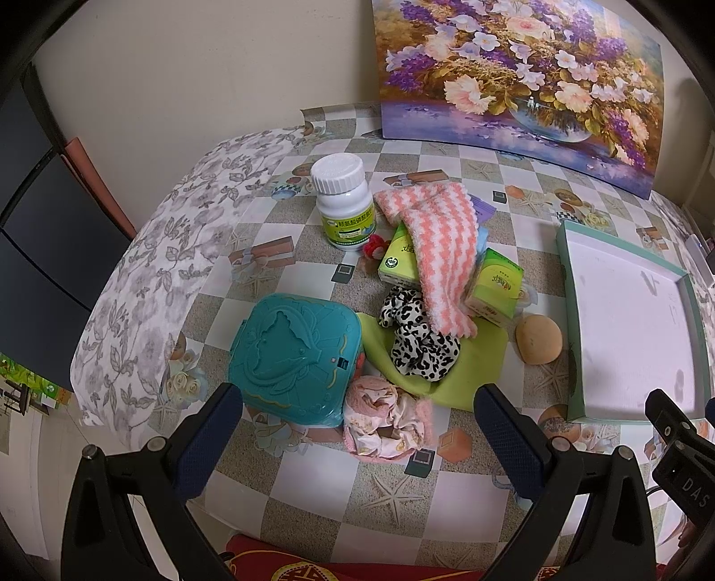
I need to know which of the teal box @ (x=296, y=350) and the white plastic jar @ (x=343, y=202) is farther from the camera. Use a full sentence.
Of the teal box @ (x=296, y=350) and the white plastic jar @ (x=343, y=202), the more distant from the viewpoint is the white plastic jar.

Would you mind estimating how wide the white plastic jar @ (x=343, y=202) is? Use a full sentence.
The real-world width of the white plastic jar @ (x=343, y=202) is close to 0.054 m.

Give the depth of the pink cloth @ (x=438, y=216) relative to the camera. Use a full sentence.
The camera is separated from the pink cloth @ (x=438, y=216) by 0.236 m.

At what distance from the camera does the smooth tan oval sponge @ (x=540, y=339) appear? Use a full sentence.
The estimated depth of the smooth tan oval sponge @ (x=540, y=339) from the camera is 0.208 m.

